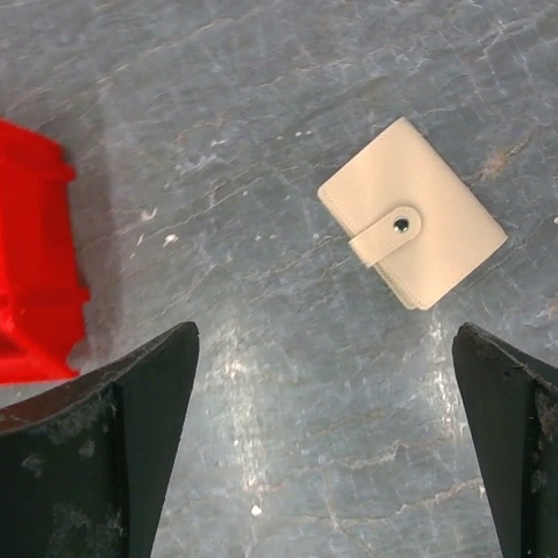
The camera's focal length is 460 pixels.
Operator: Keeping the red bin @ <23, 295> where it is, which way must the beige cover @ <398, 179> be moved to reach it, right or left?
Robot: left
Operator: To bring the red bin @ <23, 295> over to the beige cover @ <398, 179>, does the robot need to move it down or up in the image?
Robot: up
